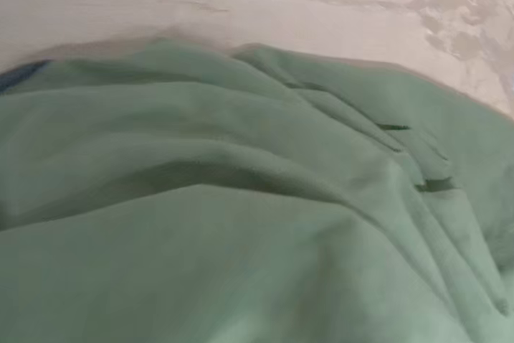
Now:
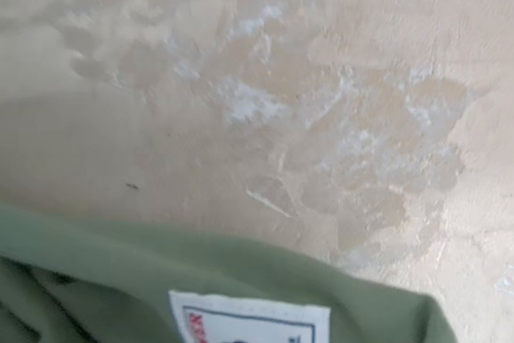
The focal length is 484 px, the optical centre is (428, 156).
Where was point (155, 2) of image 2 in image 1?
[474, 12]
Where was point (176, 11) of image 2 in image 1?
[486, 20]
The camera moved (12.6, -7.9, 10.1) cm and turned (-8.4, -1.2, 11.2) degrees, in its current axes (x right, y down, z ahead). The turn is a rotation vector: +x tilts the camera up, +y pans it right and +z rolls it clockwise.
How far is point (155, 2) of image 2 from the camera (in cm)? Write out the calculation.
Same point in image 1: (474, 12)
Lens distortion: small, but non-square pixels can throw off triangulation
Estimated depth ≈ 19.7 cm
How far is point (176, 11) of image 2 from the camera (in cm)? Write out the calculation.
Same point in image 1: (486, 20)
Lens distortion: small, but non-square pixels can throw off triangulation
Estimated depth ≈ 19.8 cm
